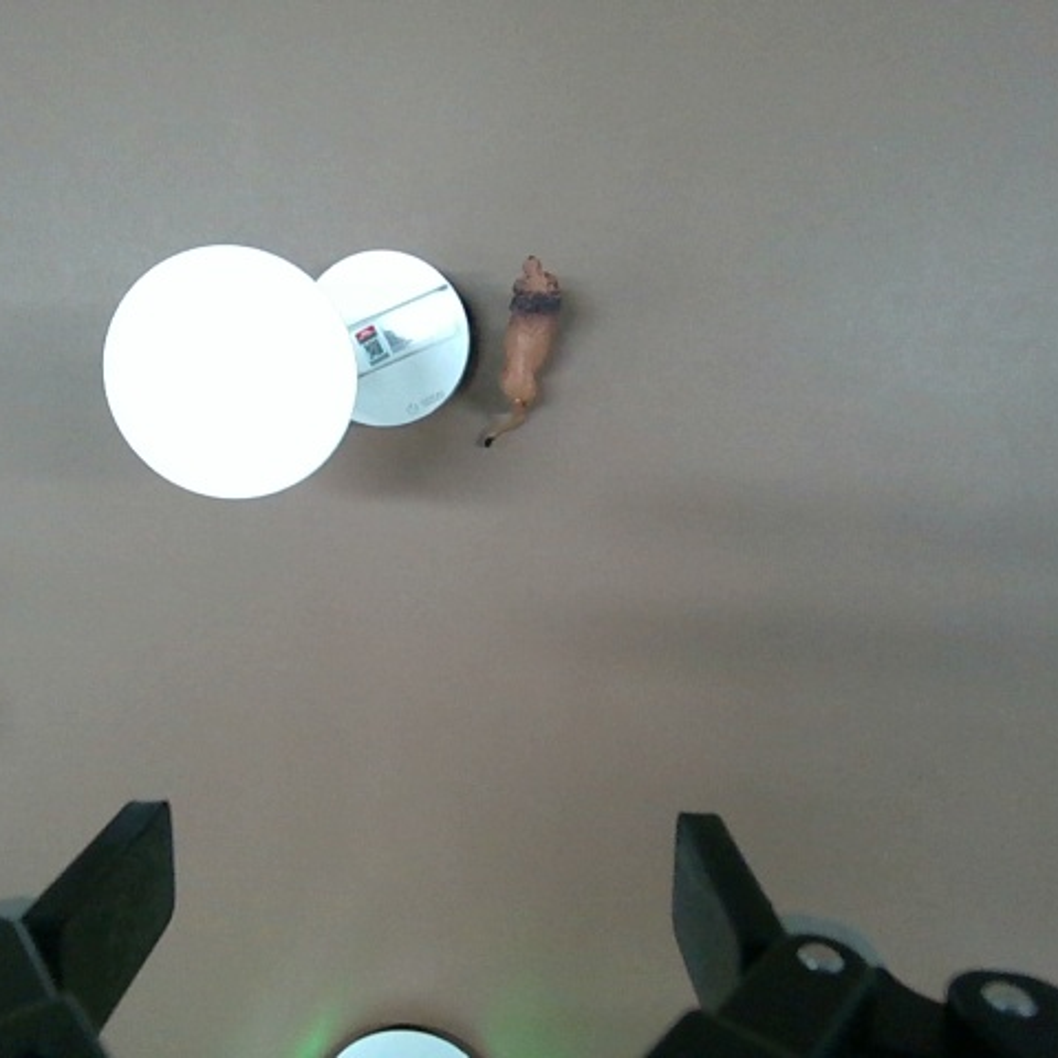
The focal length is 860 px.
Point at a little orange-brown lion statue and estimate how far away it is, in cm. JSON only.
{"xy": [532, 325], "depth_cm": 54.8}
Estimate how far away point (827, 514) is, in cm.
62.6
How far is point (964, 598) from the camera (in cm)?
63.4
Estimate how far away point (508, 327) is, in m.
0.562
